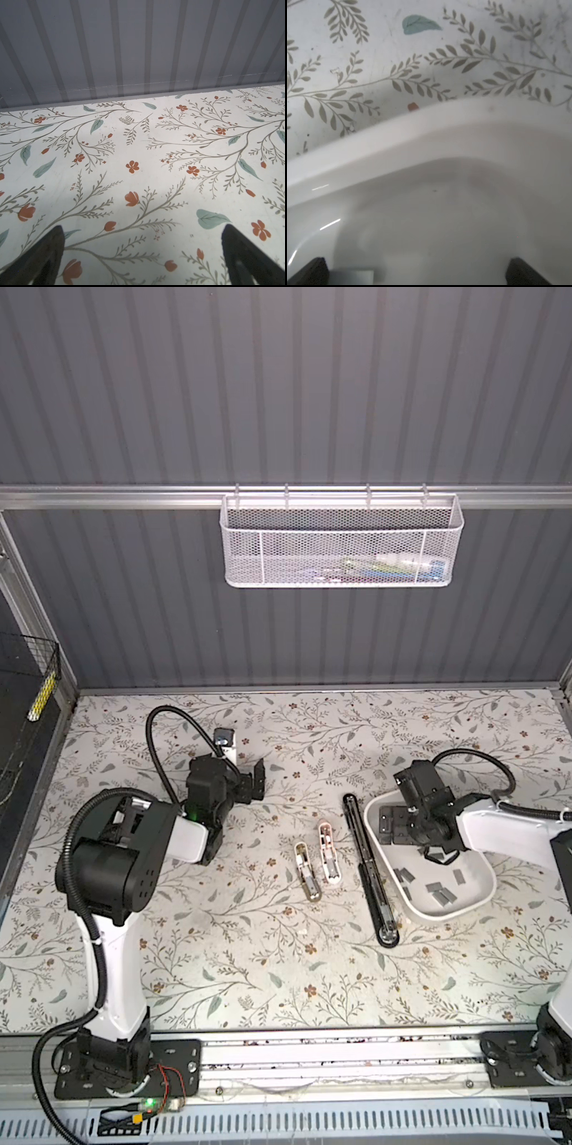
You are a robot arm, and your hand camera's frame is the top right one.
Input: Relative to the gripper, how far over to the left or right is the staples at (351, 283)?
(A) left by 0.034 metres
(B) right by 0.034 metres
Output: (A) left by 0.034 metres
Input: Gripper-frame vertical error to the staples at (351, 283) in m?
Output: down by 0.013 metres
